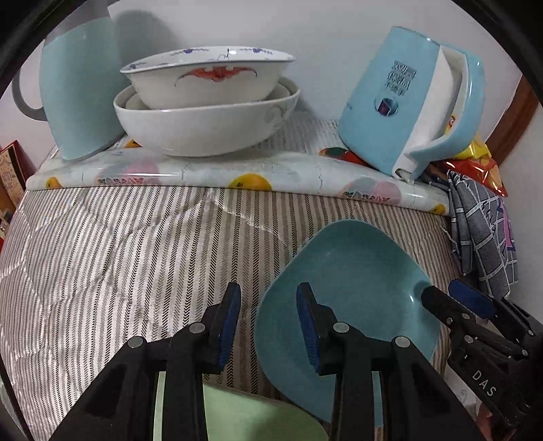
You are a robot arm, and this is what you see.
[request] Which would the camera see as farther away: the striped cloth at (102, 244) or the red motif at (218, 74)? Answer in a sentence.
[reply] Of the striped cloth at (102, 244) and the red motif at (218, 74), the one sitting further away is the striped cloth.
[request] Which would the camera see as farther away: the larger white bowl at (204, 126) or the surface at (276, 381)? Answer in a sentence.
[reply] Of the larger white bowl at (204, 126) and the surface at (276, 381), the one sitting further away is the larger white bowl at (204, 126).
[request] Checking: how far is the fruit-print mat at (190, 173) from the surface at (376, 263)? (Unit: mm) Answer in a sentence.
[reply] The distance of the fruit-print mat at (190, 173) from the surface at (376, 263) is about 172 mm.
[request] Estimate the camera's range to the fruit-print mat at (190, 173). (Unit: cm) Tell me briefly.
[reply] The fruit-print mat at (190, 173) sits 16.7 cm from the camera.
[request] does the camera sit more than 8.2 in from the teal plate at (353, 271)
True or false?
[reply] False
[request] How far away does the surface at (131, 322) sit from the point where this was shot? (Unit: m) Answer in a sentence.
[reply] The camera sees the surface at (131, 322) at a depth of 0.118 m.
